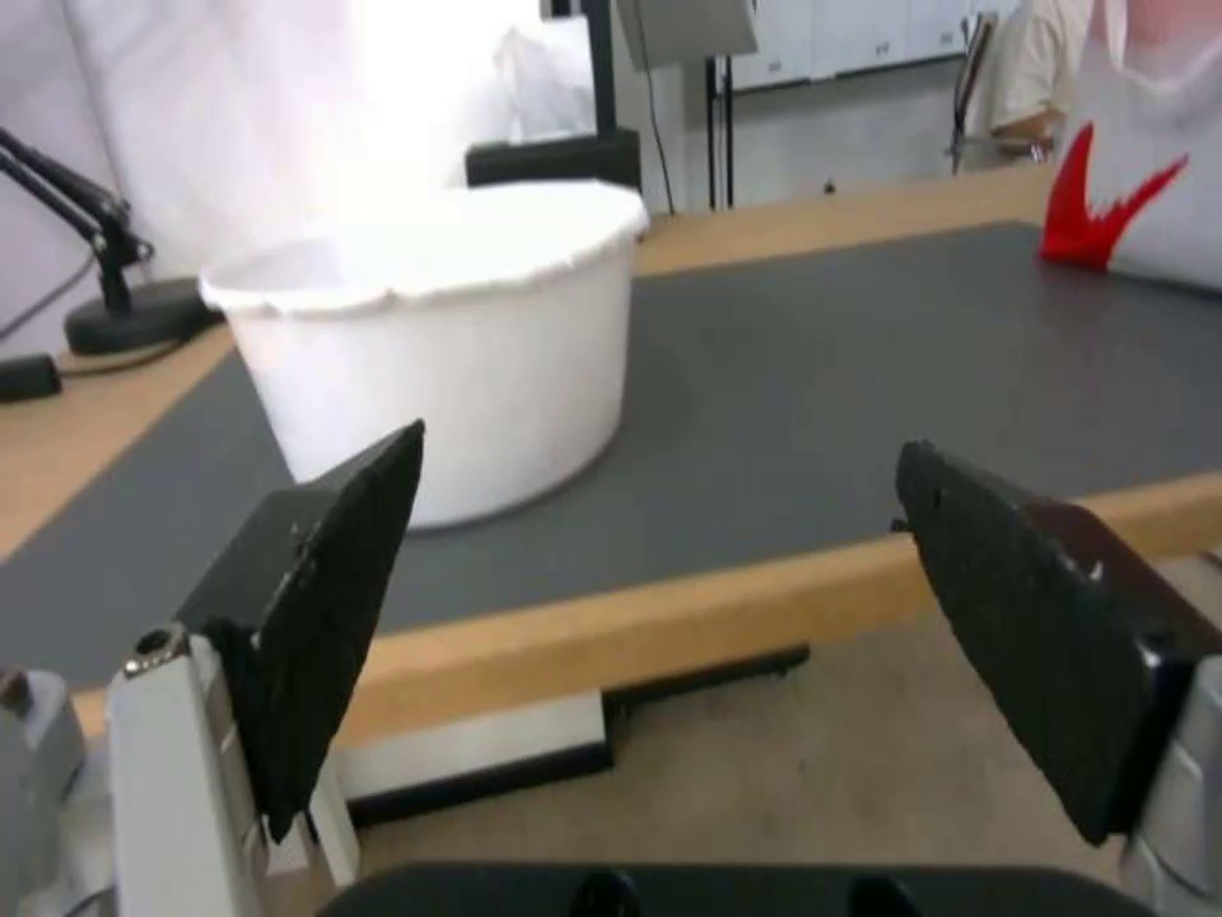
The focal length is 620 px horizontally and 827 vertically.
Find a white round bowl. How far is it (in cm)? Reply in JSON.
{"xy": [446, 345], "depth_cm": 26.3}
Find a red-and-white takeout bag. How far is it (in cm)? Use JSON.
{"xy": [1134, 190], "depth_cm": 44.5}
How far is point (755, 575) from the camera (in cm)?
26.6
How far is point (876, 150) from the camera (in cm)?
315.0
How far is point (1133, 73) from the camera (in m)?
0.42
